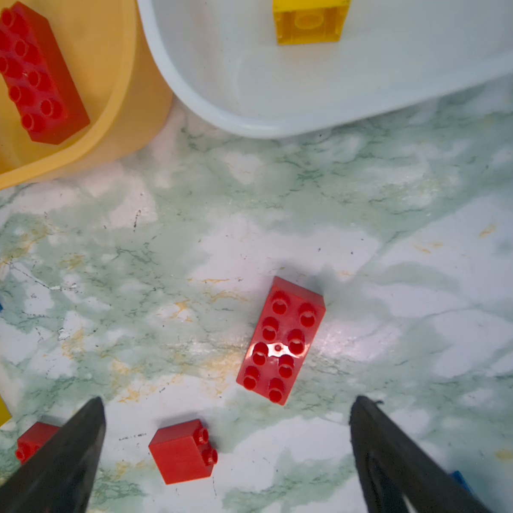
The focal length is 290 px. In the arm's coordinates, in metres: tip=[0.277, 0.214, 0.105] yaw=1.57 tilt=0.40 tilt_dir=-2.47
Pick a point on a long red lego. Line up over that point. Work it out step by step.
Long red lego: at (281, 340)
Going straight down, the gripper lands at: (253, 322)
Error right in the image ~ 0.016 m
Error up in the image ~ -0.009 m
Image right, in the arm's axes = (cos(yaw), sin(yaw)) = (cos(1.57), sin(1.57)) = (0.001, 1.000)
Image up, in the arm's axes = (-sin(yaw), cos(yaw)) = (-1.000, 0.001)
Move = error right * image right + error up * image up = 0.016 * (0.001, 1.000) + (-0.009) * (-1.000, 0.001) = (0.009, 0.016) m
New position = tip + move = (0.277, 0.214) + (0.009, 0.016) = (0.286, 0.230) m
Distance to move = sqrt(0.009**2 + 0.016**2) = 0.018 m
Lined up already (within 0.02 m)? 0.018 < 0.02, so yes
